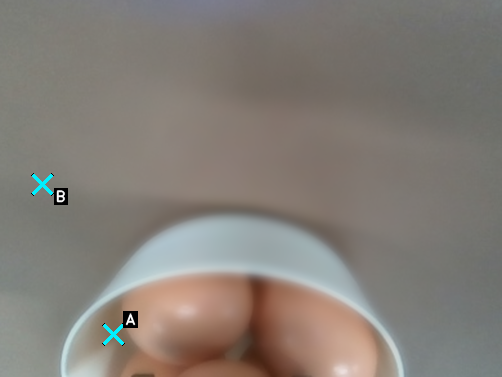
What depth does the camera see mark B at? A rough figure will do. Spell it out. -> Eighteen centimetres.
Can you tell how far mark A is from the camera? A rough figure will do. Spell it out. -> Eighteen centimetres.
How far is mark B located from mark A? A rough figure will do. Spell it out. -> Six centimetres.
